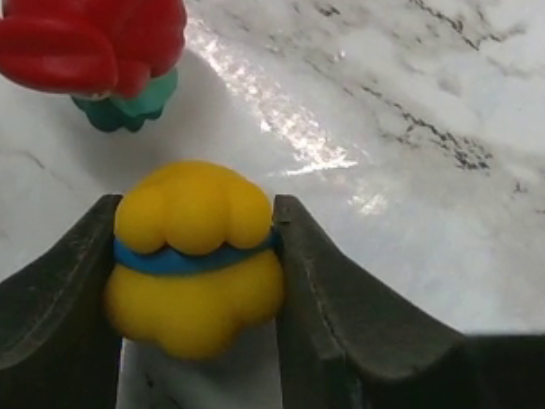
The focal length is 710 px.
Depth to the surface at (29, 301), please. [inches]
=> 3.6
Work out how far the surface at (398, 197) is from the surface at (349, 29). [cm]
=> 4.0
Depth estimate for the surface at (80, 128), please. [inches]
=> 6.4
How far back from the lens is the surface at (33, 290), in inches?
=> 3.7
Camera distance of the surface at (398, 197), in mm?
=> 154
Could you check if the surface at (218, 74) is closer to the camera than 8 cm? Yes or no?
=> no
